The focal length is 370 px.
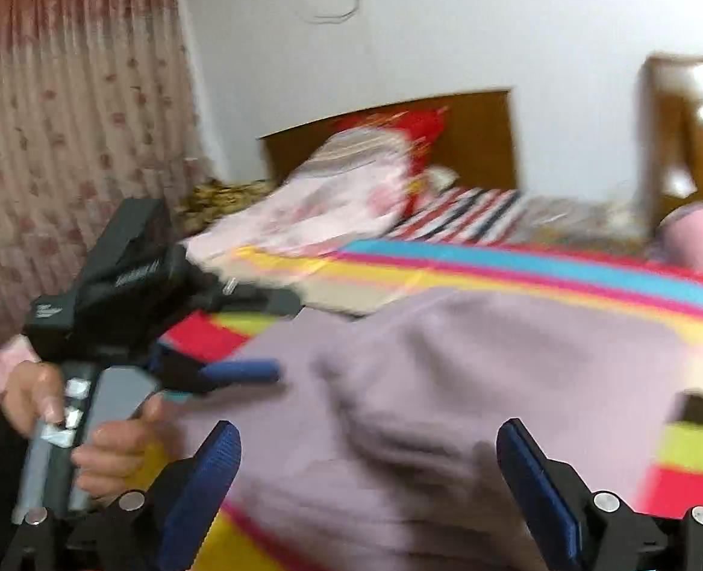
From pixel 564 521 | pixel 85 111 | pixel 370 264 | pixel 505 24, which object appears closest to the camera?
pixel 564 521

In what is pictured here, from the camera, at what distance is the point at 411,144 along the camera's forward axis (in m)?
1.42

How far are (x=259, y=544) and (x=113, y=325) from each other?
0.19 m

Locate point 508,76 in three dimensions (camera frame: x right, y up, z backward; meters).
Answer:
(0.667, 0.945, -1.328)

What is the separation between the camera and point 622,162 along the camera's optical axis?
1.20m

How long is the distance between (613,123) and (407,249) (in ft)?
4.24

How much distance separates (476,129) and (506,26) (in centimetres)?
53.4

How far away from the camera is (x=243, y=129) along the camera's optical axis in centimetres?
230.7

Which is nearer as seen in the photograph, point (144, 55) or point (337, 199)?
point (337, 199)

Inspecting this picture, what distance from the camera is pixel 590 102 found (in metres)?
1.17

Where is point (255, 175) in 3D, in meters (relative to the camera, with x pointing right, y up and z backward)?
(-0.674, 0.784, -2.461)

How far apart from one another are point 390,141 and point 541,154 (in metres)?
0.69

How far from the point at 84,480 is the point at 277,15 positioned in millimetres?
2377

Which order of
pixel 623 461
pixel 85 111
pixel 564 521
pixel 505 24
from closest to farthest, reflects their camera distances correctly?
pixel 564 521 < pixel 623 461 < pixel 505 24 < pixel 85 111

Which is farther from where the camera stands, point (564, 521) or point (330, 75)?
point (330, 75)

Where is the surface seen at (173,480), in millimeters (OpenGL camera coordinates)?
(-46, -48, -76)

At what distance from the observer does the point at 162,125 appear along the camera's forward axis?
199.3cm

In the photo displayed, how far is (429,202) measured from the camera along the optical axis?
151.7 cm

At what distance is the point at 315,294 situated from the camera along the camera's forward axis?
1.816 feet

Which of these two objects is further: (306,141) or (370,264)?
(306,141)

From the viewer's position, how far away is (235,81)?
213.5 cm

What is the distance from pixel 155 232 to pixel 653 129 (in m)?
1.73

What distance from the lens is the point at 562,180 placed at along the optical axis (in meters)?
1.41
